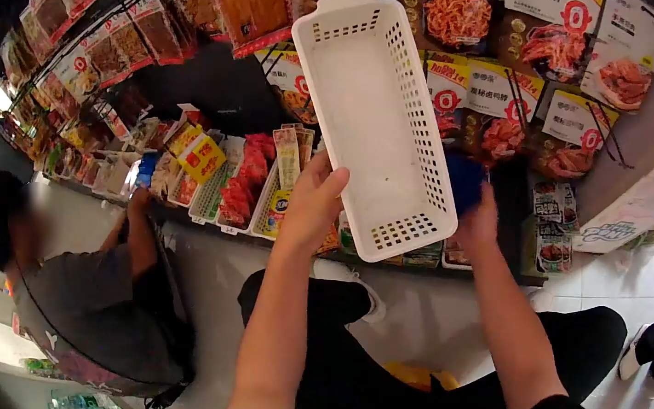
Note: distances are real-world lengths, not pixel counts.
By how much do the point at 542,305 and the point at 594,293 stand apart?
0.302 m

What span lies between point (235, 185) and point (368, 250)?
568 mm

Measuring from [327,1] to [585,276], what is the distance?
3.605 ft

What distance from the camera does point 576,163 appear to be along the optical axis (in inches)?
19.00

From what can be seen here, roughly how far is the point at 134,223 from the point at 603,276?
1.611 m

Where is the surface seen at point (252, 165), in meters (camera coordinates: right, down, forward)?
(-0.220, -0.112, 0.806)

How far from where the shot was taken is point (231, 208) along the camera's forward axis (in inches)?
29.99

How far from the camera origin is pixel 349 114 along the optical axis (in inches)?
14.40

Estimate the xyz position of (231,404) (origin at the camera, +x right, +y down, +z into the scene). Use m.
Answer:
(-0.134, 0.257, 0.286)

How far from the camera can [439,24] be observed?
395 mm

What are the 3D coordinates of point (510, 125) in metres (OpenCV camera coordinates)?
(0.410, -0.180, 0.521)

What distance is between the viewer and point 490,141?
566 millimetres

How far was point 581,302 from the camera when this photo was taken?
0.628 meters

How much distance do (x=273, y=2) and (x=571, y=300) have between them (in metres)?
1.203

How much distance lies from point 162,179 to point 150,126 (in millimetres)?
348

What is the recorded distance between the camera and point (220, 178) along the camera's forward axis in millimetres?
921

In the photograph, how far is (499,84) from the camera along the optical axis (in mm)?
481

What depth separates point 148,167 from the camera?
91.3 centimetres
